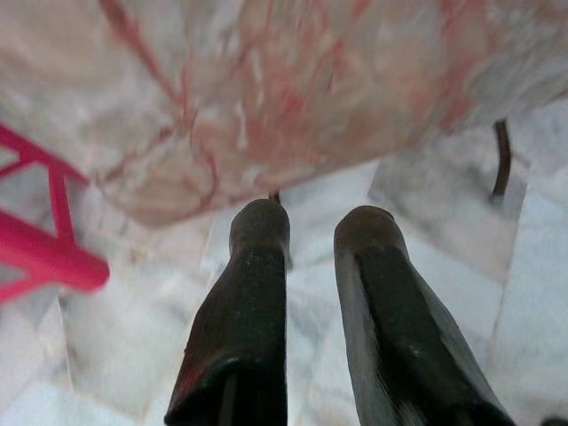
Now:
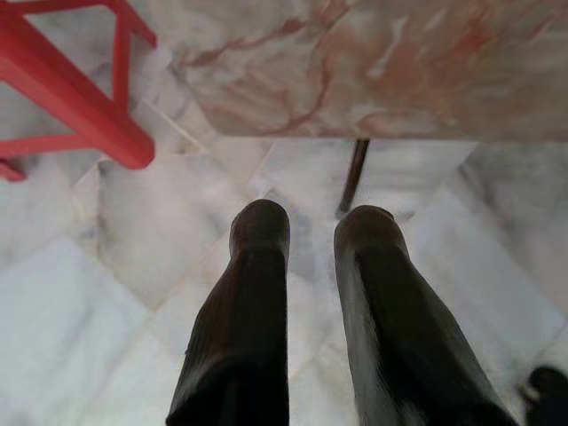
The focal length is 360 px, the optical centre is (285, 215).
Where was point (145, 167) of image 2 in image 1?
[103, 286]
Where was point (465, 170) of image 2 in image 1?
[374, 194]
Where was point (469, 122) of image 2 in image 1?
[334, 155]
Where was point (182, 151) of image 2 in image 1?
[133, 261]
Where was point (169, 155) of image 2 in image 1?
[123, 268]
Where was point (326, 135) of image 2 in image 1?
[235, 201]
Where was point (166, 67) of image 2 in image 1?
[101, 196]
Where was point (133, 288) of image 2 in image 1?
[116, 404]
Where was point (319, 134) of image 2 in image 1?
[229, 202]
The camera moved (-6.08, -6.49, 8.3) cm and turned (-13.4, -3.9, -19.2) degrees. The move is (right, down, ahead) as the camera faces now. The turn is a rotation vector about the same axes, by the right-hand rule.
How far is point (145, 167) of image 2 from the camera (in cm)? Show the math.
Match in image 1: (103, 286)
Lens distortion: small
Without the rotation = (103, 286) rotated by (13.4, 3.9, 19.2) degrees = (133, 144)
Shift in y = 144 − 167 = -23 px
Pixels from centre = 144 − 215 = -71 px
Depth = (focal length × move down − pixels from centre × move ahead) / shift = (360 × (-6.49) − (-71) × 8.3) / (-23) = (-2336.4 − (-589.3)) / (-23) = -1747.1 / (-23) = 76.0 cm
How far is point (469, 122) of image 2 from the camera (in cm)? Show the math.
Match in image 1: (334, 155)
Lens distortion: small
Without the rotation = (334, 155) rotated by (13.4, 3.9, 19.2) degrees = (396, 89)
Shift in x = 396 − 469 = -73 px
Pixels from centre = 396 − 285 = 111 px
Depth = (focal length × move right − pixels from centre × move ahead) / shift = (360 × (-6.08) − 111 × 8.3) / (-73) = (-2188.8 − 921.3) / (-73) = -3110.1 / (-73) = 42.6 cm
